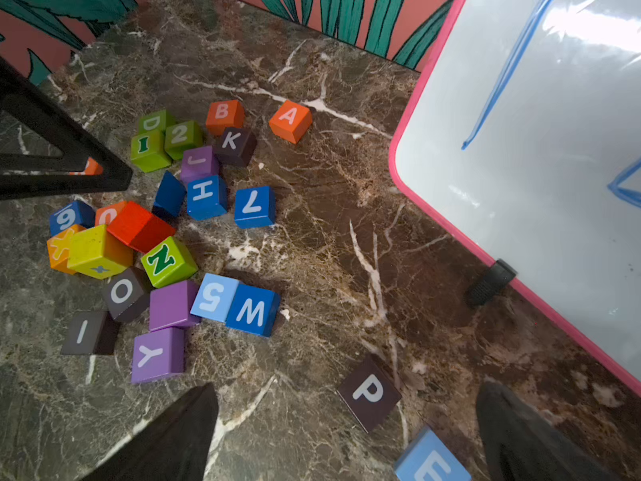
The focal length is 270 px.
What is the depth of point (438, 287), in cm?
19.8
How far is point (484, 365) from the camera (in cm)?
17.7
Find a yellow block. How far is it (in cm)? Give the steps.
Location: (101, 257)
Opposite edges: (98, 278), (105, 225)
Size in pixels = √((105 − 98)² + (278 − 225)²) = 53 px
Real size ≈ 4.3 cm
Distance = focal length × real size ÷ size in pixels = 270 × 4.3 ÷ 53 = 21.9 cm
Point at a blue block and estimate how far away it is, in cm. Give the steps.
Location: (255, 201)
Opposite edges: (235, 209), (275, 205)
Size in pixels = √((275 − 235)² + (209 − 205)²) = 40 px
Real size ≈ 3.3 cm
Distance = focal length × real size ÷ size in pixels = 270 × 3.3 ÷ 40 = 22.3 cm
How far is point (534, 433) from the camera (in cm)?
6.8
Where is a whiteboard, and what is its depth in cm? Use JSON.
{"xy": [560, 147], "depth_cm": 13.4}
